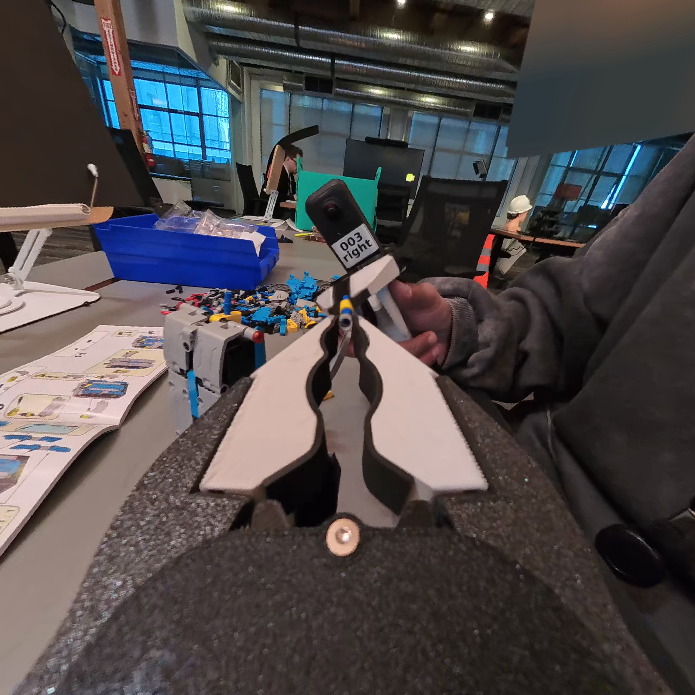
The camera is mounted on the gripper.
Need to know if the spot at (131, 502) is further from the camera than the spot at (371, 206).
(1) Yes
(2) No
2
Find the distance between the spot at (683, 338) and the camera.
(1) 5.8 inches
(2) 8.2 inches
2
I'd like the distance from the camera to the spot at (379, 297).
(1) 4.2 inches
(2) 2.3 inches
(3) 14.2 inches
(4) 7.7 inches
4
How far off is the spot at (379, 297) from the spot at (281, 214)?
(1) 73.5 inches
(2) 300.4 inches
(3) 187.9 inches
(4) 117.5 inches
4
What's the depth of the spot at (281, 214) in this frame?
(1) 111.2 inches
(2) 158.7 inches
(3) 323.1 inches
(4) 226.4 inches
1
